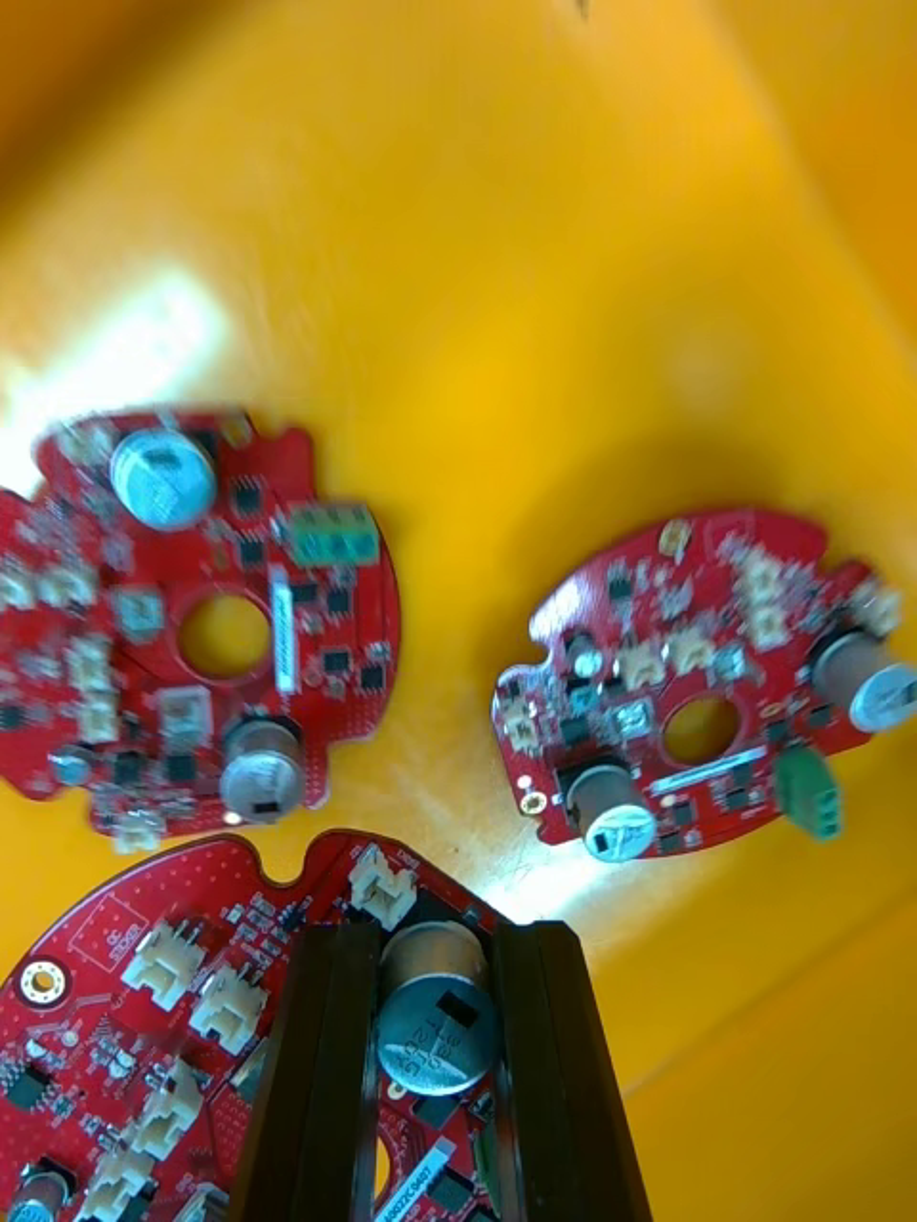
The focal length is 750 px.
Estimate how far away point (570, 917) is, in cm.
19.3
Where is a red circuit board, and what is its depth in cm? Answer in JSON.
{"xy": [692, 579], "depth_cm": 15.4}
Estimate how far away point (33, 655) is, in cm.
14.6
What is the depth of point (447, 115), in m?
0.140
